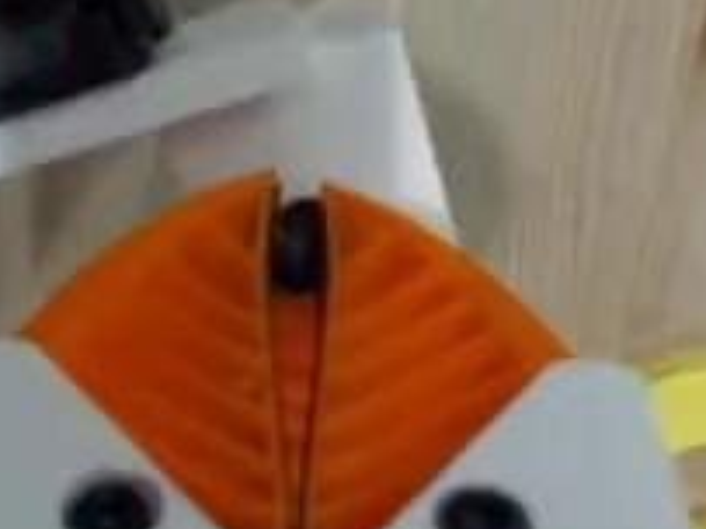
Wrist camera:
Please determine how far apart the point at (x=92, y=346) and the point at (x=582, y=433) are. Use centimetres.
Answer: approx. 6.2cm
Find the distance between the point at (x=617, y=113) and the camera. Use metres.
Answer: approx. 0.392m
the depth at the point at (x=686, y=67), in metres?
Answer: approx. 0.391m
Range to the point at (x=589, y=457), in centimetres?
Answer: approx. 15.0cm
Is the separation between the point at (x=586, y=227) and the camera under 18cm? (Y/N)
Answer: N
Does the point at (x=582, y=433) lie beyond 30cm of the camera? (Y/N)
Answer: N
